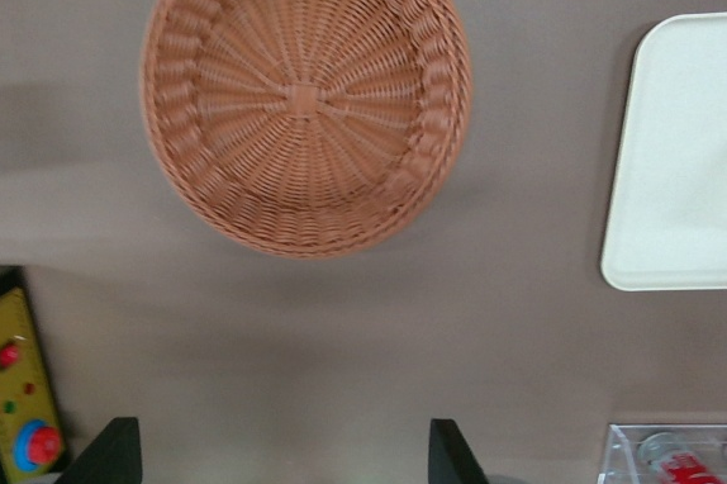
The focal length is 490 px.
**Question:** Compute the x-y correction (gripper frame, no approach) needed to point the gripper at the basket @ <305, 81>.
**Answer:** Left 0.2 inches / up 7.0 inches.

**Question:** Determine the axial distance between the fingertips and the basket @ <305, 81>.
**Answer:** Approximately 13.3 inches.

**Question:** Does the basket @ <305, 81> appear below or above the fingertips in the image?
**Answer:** Above.

